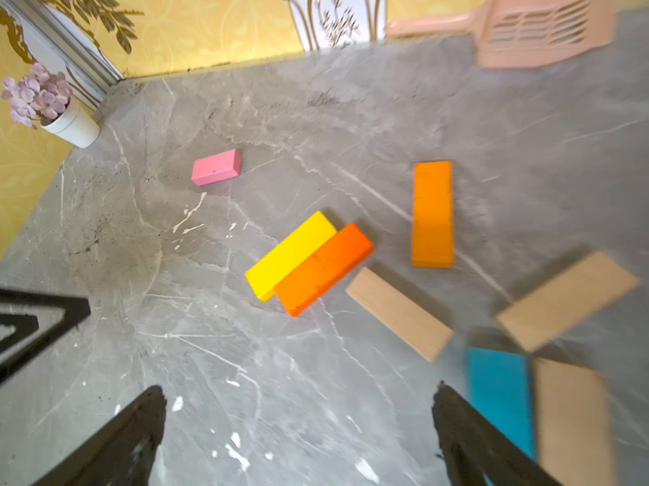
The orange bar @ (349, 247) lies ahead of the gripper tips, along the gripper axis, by 5.7 in.
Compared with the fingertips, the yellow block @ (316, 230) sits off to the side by 0.8 in right.
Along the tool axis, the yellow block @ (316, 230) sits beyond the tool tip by 6.5 in.
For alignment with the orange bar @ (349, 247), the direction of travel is right.
